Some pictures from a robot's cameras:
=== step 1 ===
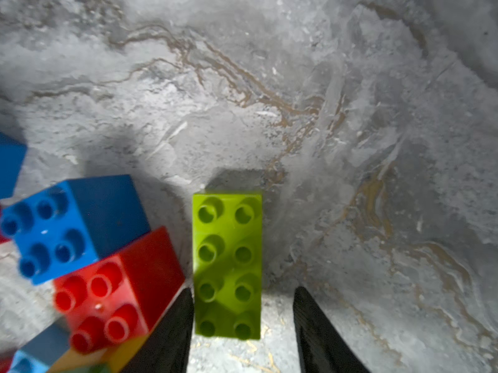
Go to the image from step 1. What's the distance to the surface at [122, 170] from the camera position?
Around 0.116 m.
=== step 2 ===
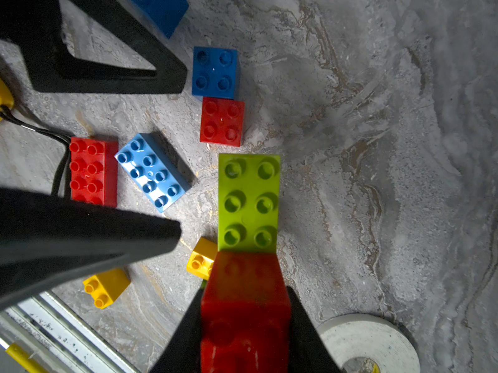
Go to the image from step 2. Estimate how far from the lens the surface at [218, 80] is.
Estimated at 0.150 m.
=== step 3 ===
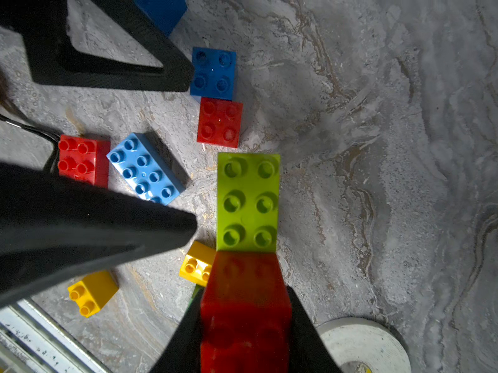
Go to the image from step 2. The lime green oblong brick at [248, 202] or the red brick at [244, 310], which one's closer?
The red brick is nearer the lens.
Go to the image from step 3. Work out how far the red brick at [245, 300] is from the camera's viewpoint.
About 0.076 m.
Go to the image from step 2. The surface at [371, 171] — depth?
The camera is 0.198 m from the surface at [371, 171].
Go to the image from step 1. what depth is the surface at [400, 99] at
About 0.102 m from the camera.
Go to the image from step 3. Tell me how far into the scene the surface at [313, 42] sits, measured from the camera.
It's about 0.171 m away.
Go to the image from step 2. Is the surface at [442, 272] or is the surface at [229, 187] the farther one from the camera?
It would be the surface at [442, 272].
